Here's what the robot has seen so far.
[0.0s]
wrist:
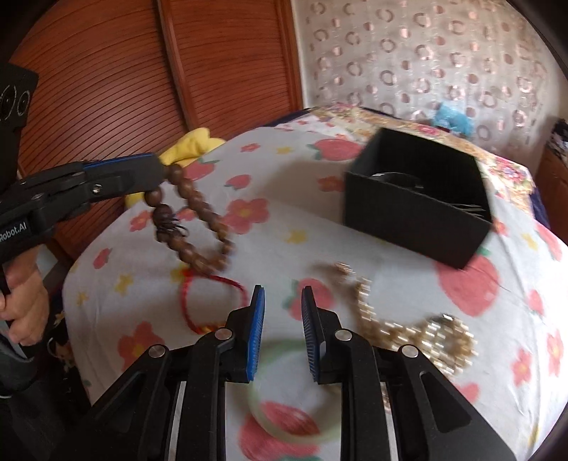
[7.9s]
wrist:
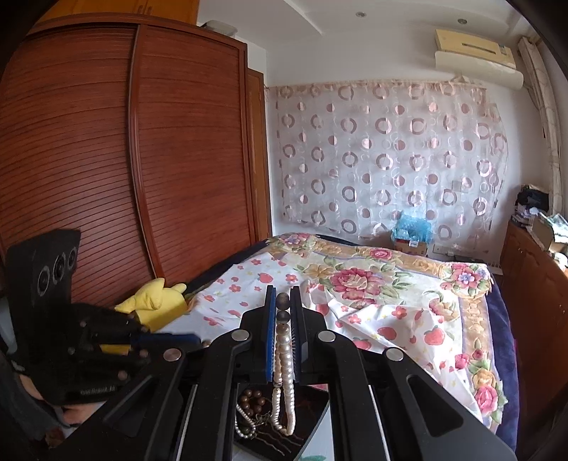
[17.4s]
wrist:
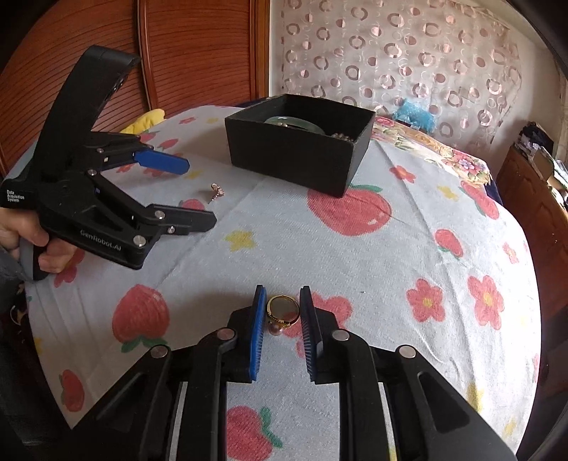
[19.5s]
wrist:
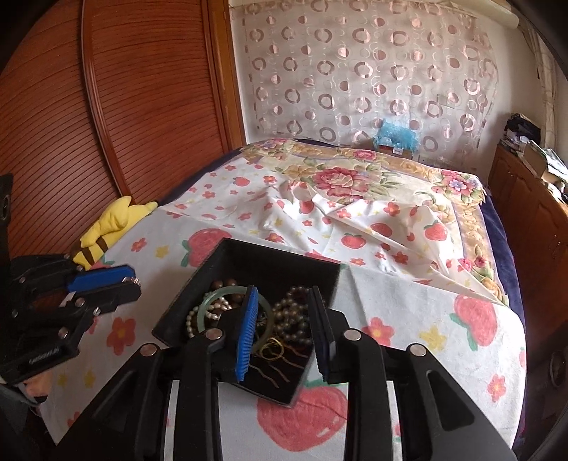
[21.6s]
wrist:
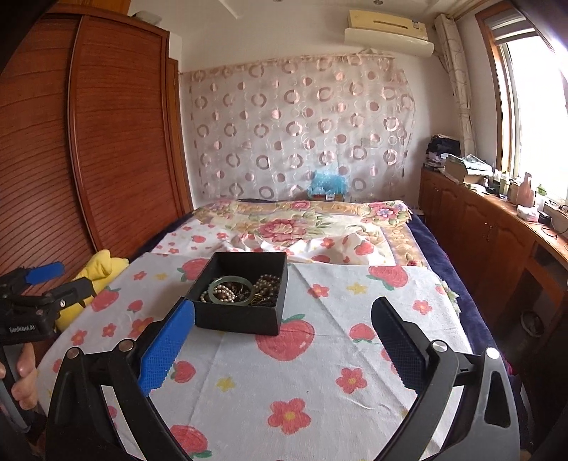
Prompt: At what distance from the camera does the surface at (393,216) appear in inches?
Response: 48.2

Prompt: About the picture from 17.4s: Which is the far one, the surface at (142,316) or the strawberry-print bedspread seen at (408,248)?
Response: strawberry-print bedspread seen at (408,248)

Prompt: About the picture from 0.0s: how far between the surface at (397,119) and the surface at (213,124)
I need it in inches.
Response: 41.6

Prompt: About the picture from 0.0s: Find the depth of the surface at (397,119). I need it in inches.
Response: 42.0

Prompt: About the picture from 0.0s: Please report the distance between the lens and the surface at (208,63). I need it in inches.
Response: 25.4

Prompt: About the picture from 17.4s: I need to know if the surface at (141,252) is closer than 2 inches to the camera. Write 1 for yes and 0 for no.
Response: 0

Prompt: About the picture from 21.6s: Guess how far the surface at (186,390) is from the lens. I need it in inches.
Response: 7.7

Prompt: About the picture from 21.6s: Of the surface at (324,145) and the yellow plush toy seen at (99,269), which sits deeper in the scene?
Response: surface at (324,145)

